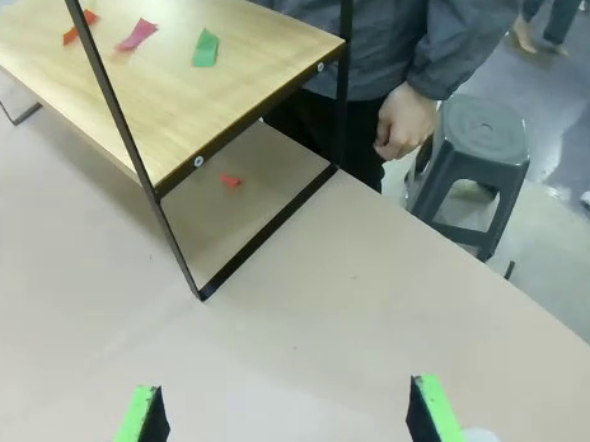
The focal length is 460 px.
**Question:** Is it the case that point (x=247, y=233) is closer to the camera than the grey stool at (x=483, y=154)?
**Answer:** yes

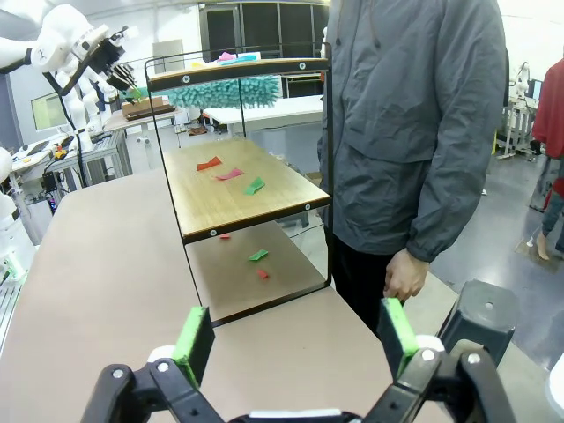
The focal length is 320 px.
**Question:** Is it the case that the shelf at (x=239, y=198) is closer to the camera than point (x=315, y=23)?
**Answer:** yes

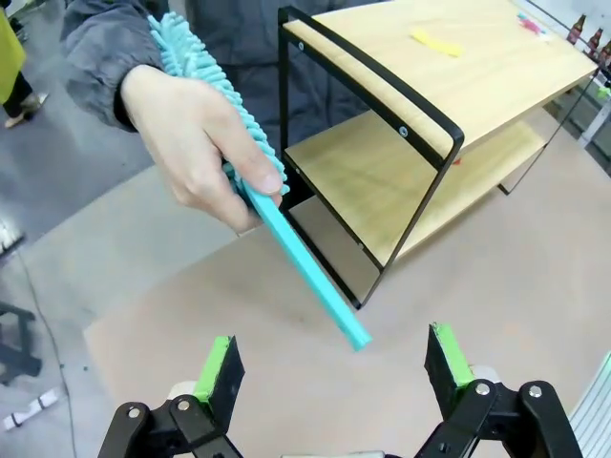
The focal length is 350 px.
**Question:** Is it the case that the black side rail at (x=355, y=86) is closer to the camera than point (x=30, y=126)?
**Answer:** yes

